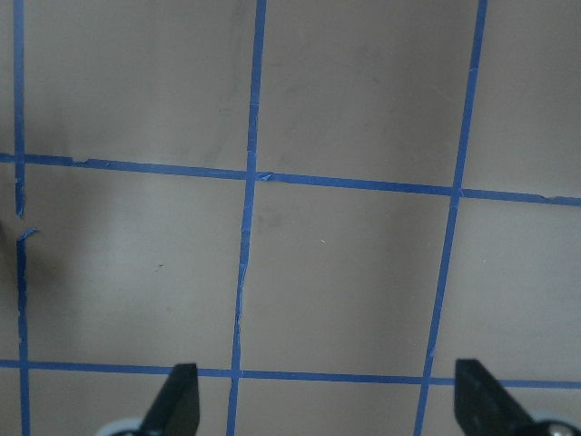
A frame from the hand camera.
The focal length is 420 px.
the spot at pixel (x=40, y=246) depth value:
18.1 inches
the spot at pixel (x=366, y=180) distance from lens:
18.7 inches
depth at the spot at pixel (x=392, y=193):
18.9 inches
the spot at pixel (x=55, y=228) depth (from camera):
18.0 inches
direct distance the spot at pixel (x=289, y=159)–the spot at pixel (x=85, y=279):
10.4 inches
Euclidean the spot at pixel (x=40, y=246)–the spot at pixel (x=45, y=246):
0.2 inches
